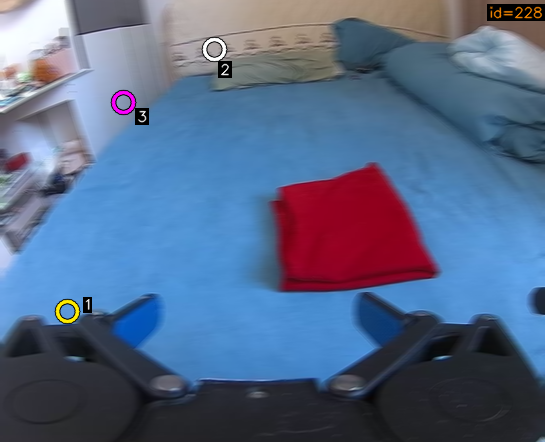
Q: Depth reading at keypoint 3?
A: 1.34 metres
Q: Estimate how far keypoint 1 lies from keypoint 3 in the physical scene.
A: 1.31 metres
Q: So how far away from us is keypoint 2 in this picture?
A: 1.64 metres
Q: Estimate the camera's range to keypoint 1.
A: 0.39 metres
